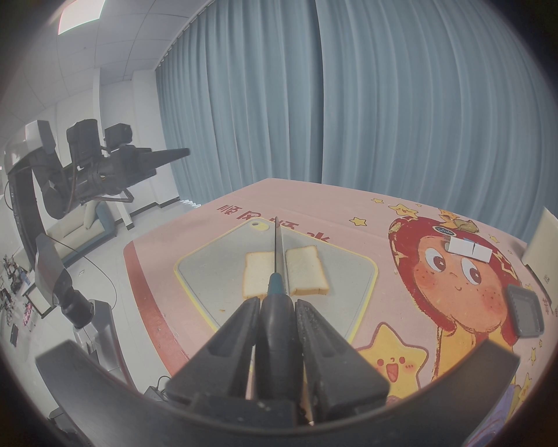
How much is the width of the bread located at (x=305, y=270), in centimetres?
Somewhere near 4.5 centimetres.

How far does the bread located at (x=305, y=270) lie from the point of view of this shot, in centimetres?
18.3 centimetres, roughly.

